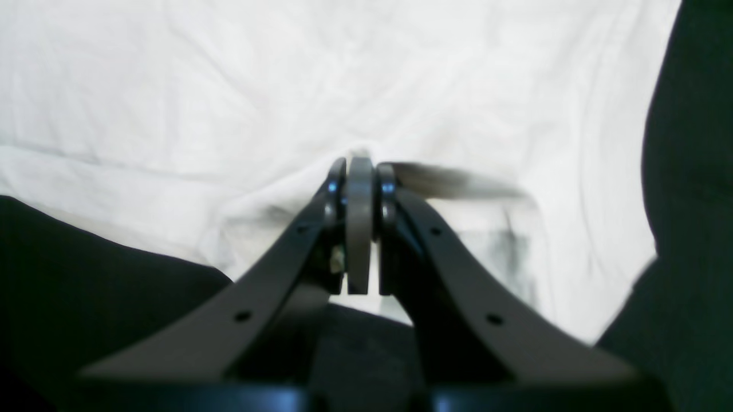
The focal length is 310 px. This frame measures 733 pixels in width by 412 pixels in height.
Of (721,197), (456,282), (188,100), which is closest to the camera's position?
(456,282)

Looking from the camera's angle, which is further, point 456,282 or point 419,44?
point 419,44

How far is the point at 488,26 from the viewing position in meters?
0.181

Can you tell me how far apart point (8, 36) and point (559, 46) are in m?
0.431

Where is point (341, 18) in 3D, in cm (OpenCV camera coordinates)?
(-1.7, -12.1, 20.1)

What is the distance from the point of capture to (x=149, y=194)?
9.86 inches

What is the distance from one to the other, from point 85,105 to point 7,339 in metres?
0.262

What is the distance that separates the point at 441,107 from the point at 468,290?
0.149 metres

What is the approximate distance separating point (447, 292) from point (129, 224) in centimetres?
28.8

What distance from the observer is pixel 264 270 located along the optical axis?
0.230 ft

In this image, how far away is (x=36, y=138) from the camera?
265mm

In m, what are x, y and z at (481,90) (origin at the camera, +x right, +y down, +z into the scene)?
(0.067, -0.068, 0.183)

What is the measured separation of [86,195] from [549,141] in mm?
352

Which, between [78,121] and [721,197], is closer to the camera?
[721,197]

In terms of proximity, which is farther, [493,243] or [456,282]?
[493,243]

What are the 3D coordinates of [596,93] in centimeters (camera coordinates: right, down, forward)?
(12.8, -6.3, 17.3)

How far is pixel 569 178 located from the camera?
18.0 cm

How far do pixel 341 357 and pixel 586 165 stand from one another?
0.663ft

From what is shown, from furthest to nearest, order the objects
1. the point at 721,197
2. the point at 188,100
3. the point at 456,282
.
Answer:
the point at 188,100 > the point at 721,197 > the point at 456,282

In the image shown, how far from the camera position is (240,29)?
218 millimetres

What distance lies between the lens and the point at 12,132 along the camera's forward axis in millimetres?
269

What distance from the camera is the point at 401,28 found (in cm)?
19.2

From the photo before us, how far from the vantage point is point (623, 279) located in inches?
7.09
